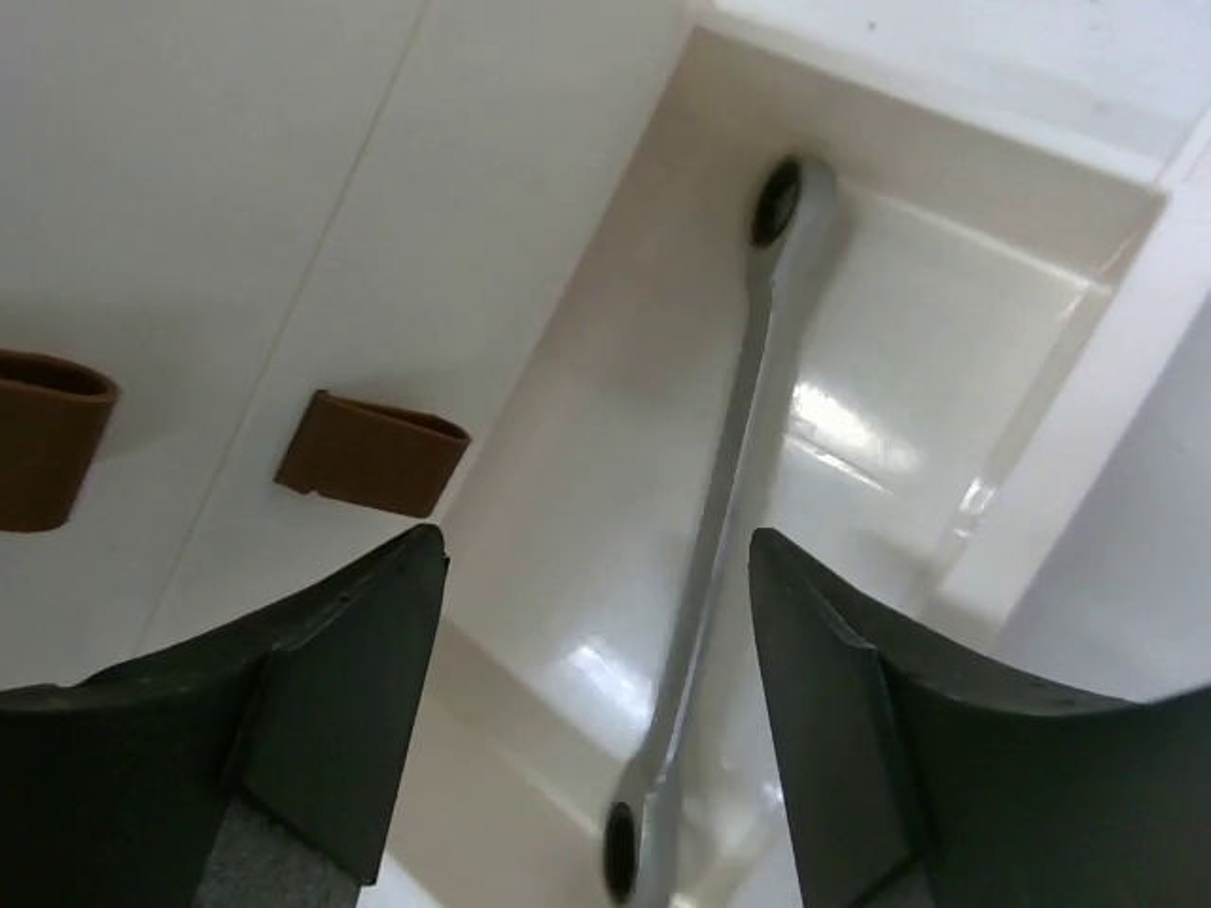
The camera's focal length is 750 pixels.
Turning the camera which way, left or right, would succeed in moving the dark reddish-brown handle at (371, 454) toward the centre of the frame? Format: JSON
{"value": "left"}

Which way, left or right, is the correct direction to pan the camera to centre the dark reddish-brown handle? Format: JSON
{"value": "left"}

